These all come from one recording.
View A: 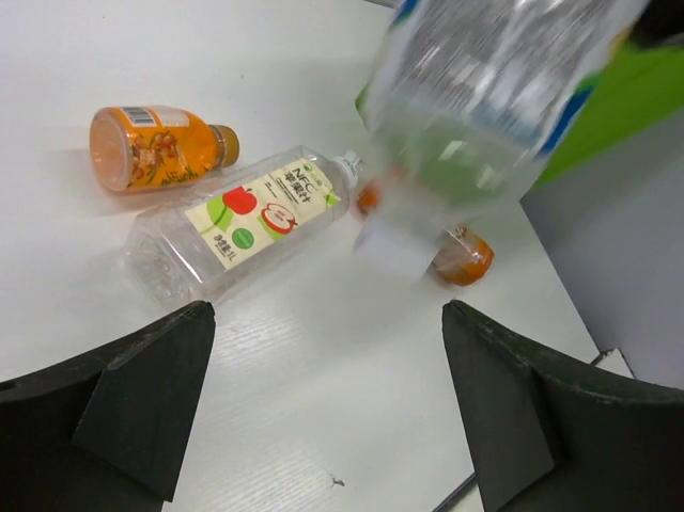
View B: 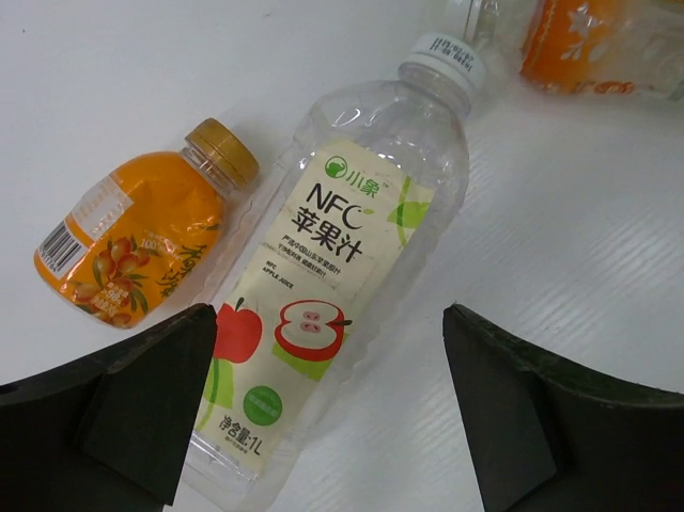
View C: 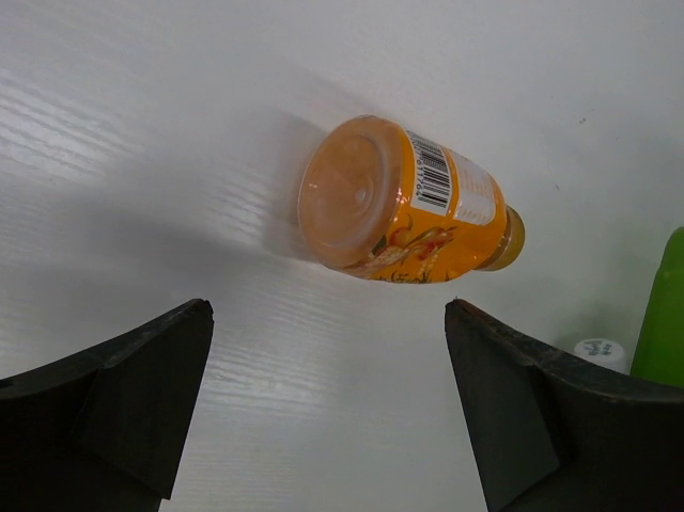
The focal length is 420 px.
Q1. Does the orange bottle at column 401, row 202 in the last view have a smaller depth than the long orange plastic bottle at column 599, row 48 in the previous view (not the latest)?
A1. yep

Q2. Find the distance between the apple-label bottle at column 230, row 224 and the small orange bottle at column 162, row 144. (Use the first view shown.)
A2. 8.7 cm

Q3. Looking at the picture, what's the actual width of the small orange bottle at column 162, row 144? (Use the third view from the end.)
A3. 6.3 cm

